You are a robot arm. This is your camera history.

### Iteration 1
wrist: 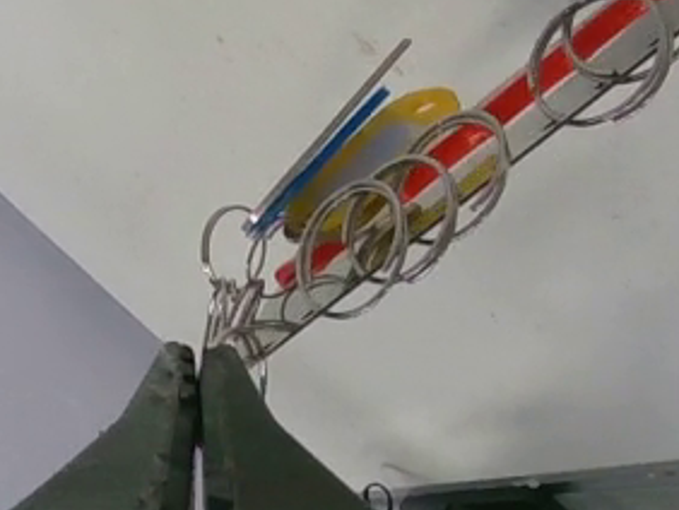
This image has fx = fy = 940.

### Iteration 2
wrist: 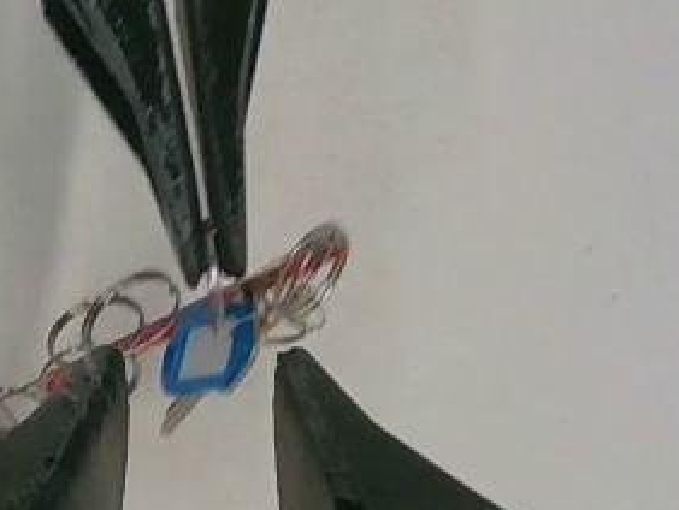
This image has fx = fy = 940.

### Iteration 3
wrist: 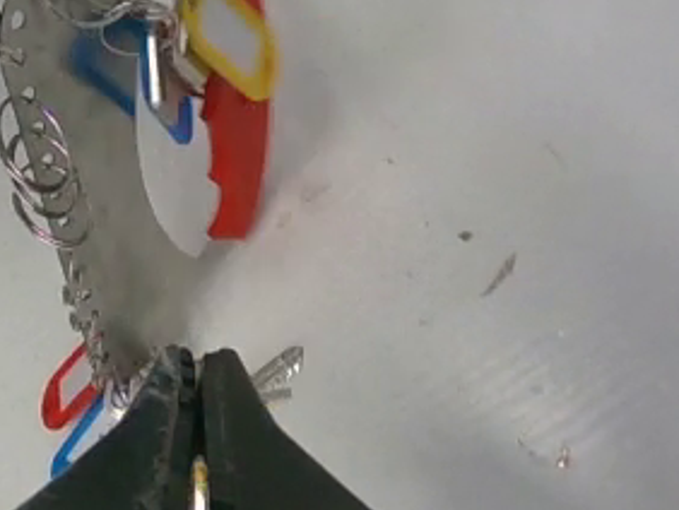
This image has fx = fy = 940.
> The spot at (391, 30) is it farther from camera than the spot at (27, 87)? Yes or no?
Yes.
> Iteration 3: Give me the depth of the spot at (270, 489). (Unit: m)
Approx. 0.088 m.
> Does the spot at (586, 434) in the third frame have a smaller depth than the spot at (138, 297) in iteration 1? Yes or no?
Yes.
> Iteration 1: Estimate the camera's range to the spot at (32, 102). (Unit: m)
Approx. 0.584 m.
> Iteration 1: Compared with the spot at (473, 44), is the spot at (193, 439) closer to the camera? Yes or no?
Yes.
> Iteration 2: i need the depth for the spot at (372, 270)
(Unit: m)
Approx. 0.406 m.
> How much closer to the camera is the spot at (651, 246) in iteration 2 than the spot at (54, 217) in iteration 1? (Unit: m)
0.246 m.
